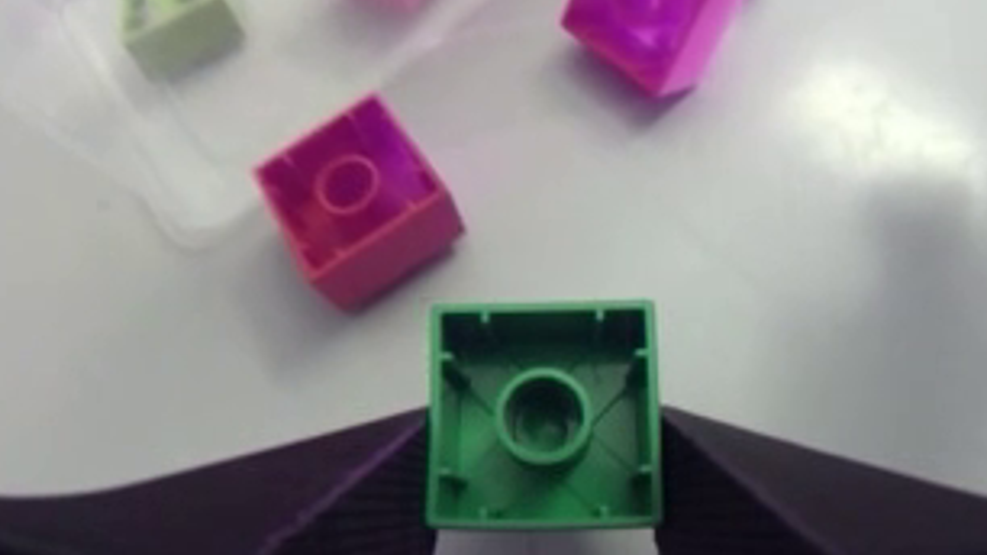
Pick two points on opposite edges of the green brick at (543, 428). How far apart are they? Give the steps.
Actual size ≈ 3.2 cm
Opposite edges: (543, 304), (543, 527)
Apparent size = 527 - 304 = 223 px
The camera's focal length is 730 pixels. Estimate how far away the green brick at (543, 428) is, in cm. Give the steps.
Depth = focal length * actual size / apparent size = 730 * 3.2 / 223 = 10.5 cm
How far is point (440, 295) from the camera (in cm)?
15.2
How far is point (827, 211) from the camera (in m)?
0.15
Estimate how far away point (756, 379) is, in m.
0.14
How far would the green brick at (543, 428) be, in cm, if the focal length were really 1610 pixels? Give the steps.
Depth = focal length * actual size / apparent size = 1610 * 3.2 / 223 = 23.1 cm
